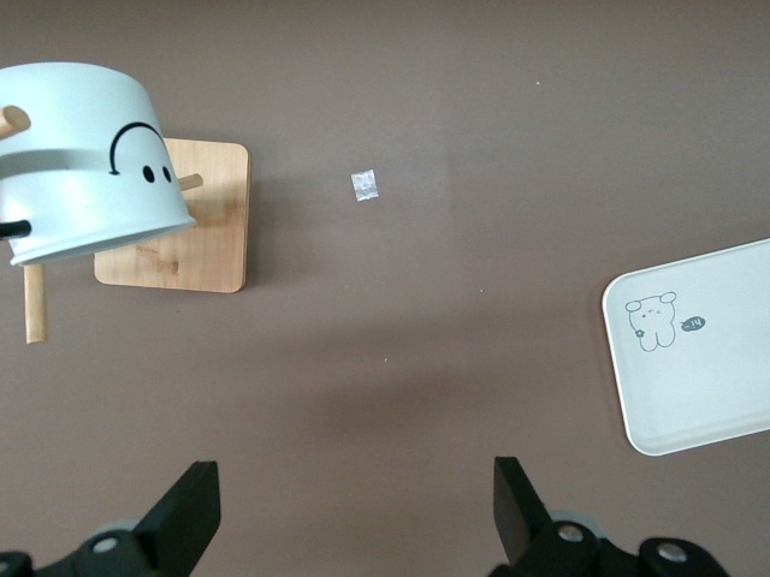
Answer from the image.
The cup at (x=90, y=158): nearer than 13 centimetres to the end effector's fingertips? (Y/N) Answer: N.
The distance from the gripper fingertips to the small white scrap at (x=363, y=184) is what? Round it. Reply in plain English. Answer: The distance from the fingertips to the small white scrap at (x=363, y=184) is 39 centimetres.
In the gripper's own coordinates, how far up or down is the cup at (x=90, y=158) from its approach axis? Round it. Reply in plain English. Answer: The up/down offset of the cup at (x=90, y=158) from the tool axis, in the gripper frame, is 12 centimetres up.
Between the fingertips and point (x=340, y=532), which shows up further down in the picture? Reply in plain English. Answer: In the picture, point (x=340, y=532) appears further down.
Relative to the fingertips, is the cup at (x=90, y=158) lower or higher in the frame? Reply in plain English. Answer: The cup at (x=90, y=158) is higher in the frame.
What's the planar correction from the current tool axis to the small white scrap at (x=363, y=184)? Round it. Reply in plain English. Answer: The sideways and vertical offset from the gripper's axis to the small white scrap at (x=363, y=184) is 2 centimetres left and 15 centimetres up.
